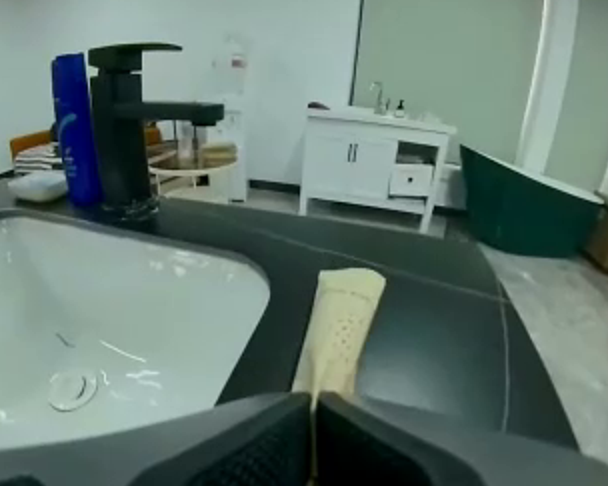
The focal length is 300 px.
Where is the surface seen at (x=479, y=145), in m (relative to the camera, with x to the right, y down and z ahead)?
(1.593, -0.898, 2.448)

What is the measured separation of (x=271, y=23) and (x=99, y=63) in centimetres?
269.1

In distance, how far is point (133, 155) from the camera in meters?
0.30

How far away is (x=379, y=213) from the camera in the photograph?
2.50 m

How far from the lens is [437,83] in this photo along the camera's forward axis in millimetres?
2299

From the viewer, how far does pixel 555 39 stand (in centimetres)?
175.4

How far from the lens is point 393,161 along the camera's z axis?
2060 mm

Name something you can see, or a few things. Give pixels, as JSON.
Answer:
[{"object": "tan packet", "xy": [339, 325]}]

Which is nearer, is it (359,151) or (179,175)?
(179,175)

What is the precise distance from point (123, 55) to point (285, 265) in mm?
265

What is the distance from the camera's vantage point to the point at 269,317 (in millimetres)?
203

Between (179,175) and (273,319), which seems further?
(179,175)

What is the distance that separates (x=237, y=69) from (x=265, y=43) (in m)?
0.52

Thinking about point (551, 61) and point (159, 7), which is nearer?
point (551, 61)

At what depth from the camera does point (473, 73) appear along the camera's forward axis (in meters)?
2.19

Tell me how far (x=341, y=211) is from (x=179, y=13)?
8.064 feet

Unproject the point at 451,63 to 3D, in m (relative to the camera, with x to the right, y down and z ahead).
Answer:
(1.249, -1.542, 2.196)

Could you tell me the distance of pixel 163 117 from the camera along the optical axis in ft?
0.86
